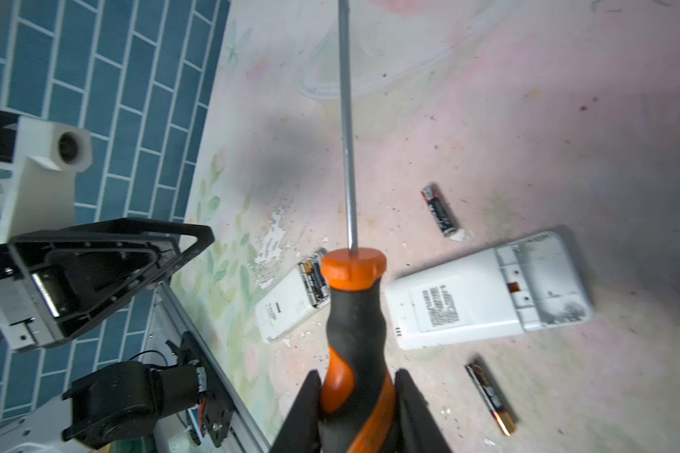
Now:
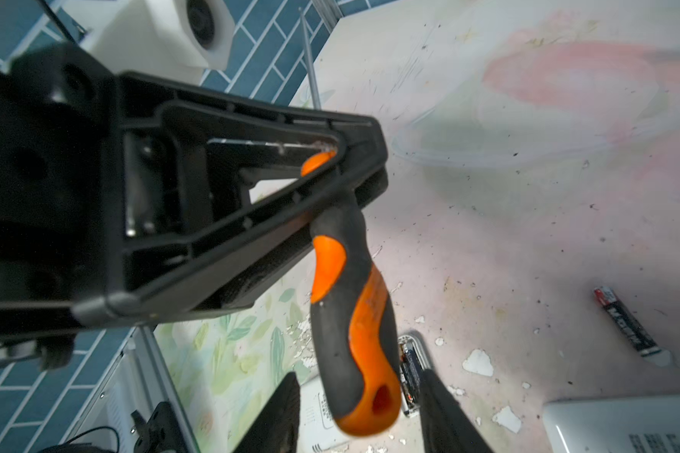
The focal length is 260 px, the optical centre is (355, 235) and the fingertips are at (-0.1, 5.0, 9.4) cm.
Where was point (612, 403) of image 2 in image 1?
[425, 272]
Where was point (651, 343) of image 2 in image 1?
[449, 225]
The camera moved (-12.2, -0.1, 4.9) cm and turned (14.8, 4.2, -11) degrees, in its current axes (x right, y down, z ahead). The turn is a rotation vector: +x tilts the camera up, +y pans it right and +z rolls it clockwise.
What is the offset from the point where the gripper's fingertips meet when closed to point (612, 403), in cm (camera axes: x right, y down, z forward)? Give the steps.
Match in image 1: (425, 272)
Lens distortion: small
Without the rotation = (425, 272) rotated by (-14.8, -4.2, 11) degrees = (394, 355)
Parallax in x = 394 - 612 = -218 px
Pixels from centre = 394 - 355 = 39 px
Depth = (focal length * move right - pixels from centre * move ahead) / parallax = (260 * (-12.2) - 39 * 4.9) / (-218) = (-3172 - 191.1) / (-218) = -3363.1 / (-218) = 15.4 cm
Right of the camera ~ 15.4 cm
Down from the camera ~ 9.3 cm
Offset = (right, down, depth) - fingertips = (15.4, 9.3, 15.4) - (-0.1, 5.0, 9.4) = (15.5, 4.3, 6.0) cm
Between the fingers? no
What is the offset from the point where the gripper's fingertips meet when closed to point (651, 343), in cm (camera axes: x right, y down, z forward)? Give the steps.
Match in image 1: (449, 225)
Lens distortion: small
Without the rotation = (449, 225) rotated by (-14.8, -4.2, 11) degrees = (424, 309)
Parallax in x = 424 - 651 = -227 px
Pixels from centre = 424 - 355 = 69 px
Depth = (focal length * move right - pixels from centre * move ahead) / parallax = (260 * (-12.2) - 69 * 4.9) / (-227) = (-3172 - 338.1) / (-227) = -3510.1 / (-227) = 15.5 cm
Right of the camera ~ 17.8 cm
Down from the camera ~ 6.0 cm
Offset = (right, down, depth) - fingertips = (17.8, 6.0, 15.5) - (-0.1, 5.0, 9.4) = (17.9, 1.0, 6.1) cm
Between the fingers? no
